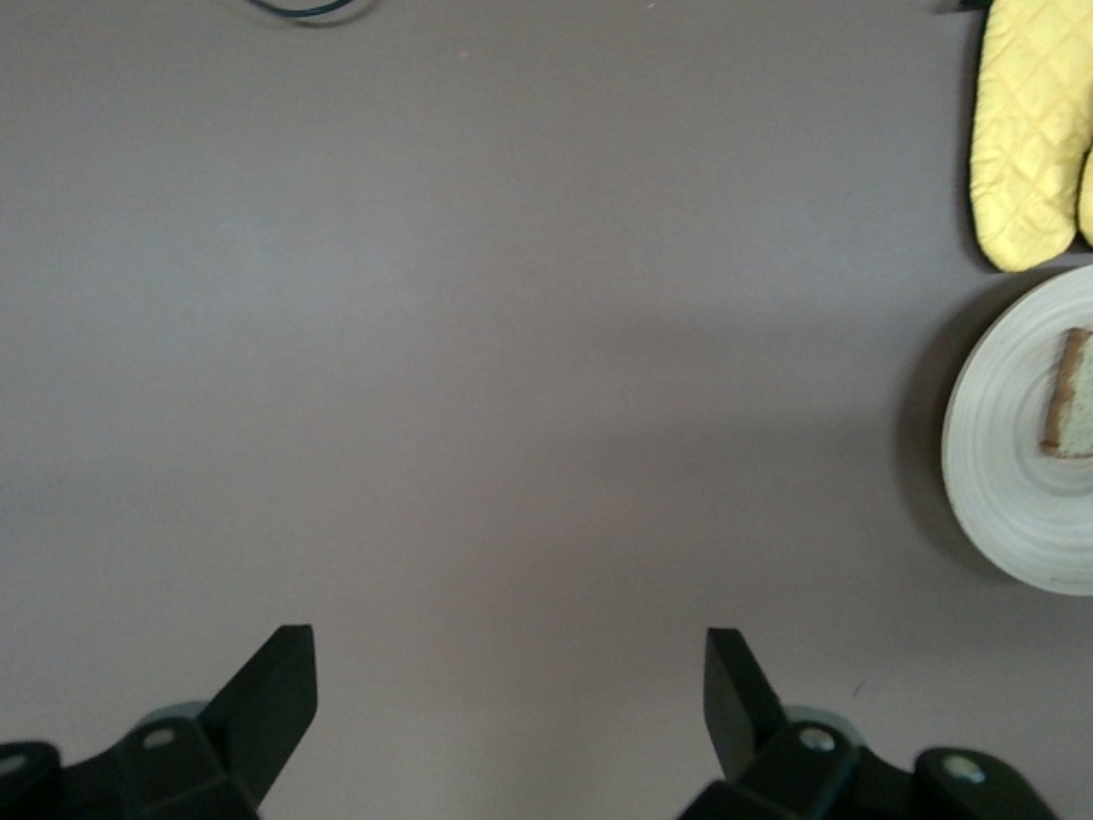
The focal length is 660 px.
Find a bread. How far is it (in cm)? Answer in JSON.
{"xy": [1068, 431], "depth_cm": 59.3}
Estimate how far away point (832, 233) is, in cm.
57.3
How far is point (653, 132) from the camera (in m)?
0.55
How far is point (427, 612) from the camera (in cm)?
60.4
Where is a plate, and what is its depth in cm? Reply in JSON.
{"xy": [1022, 503], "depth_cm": 61.1}
